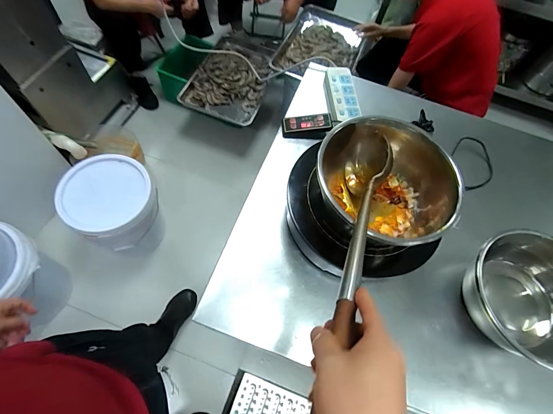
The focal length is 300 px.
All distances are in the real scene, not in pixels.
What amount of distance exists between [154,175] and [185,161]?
0.639 feet

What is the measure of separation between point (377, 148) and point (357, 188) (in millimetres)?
87

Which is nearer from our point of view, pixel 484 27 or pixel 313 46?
pixel 484 27

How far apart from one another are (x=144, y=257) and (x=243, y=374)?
705mm

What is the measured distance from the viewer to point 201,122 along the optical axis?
6.230 ft

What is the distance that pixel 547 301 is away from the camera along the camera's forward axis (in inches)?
22.85

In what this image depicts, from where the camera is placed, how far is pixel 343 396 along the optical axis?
20.9cm

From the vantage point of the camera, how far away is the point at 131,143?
157.2 cm

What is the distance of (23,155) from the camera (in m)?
1.340

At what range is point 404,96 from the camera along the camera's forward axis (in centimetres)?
87.3

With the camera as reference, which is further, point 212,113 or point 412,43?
point 212,113

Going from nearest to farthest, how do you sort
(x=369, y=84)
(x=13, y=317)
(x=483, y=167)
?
(x=13, y=317) < (x=483, y=167) < (x=369, y=84)

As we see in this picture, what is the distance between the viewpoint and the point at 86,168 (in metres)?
1.197

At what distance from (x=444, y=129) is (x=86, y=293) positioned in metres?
1.510

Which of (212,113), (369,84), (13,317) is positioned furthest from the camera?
(212,113)

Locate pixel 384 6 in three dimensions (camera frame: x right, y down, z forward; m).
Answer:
(0.582, -1.086, 1.643)

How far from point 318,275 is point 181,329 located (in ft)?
3.036

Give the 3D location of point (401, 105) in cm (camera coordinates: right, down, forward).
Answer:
(35.1, -28.7, 85.6)

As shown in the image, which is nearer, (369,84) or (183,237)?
(369,84)

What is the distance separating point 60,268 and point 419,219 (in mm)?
1486

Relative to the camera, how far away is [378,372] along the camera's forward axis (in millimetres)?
214

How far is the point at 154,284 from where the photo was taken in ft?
4.607

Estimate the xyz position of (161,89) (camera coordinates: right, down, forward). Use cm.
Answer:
(-69.5, -71.2, 184.5)
